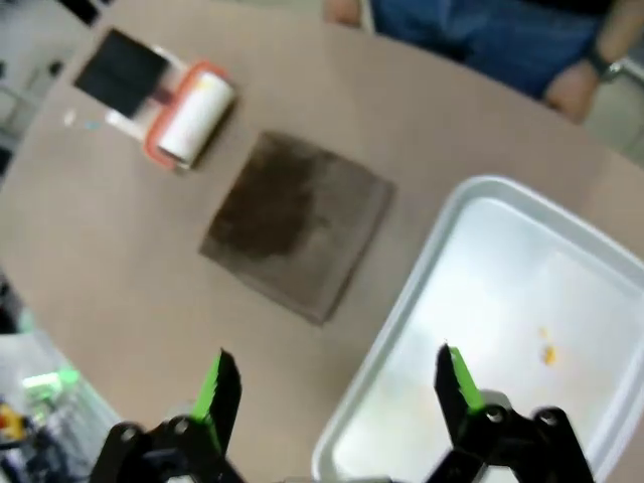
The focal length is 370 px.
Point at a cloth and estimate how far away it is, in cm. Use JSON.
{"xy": [297, 224], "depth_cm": 37.5}
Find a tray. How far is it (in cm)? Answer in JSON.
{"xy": [504, 302], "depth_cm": 32.7}
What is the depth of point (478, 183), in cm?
33.0
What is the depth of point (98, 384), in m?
0.409
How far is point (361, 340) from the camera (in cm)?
35.2
